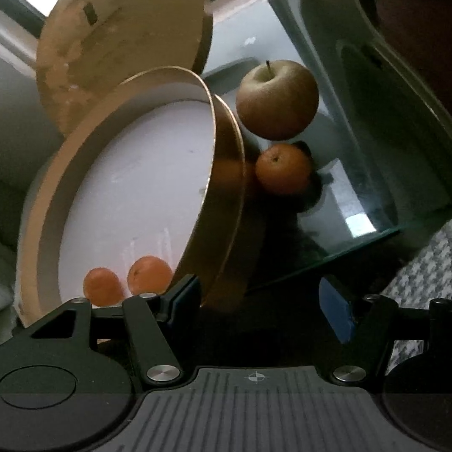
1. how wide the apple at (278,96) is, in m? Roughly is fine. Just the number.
0.07
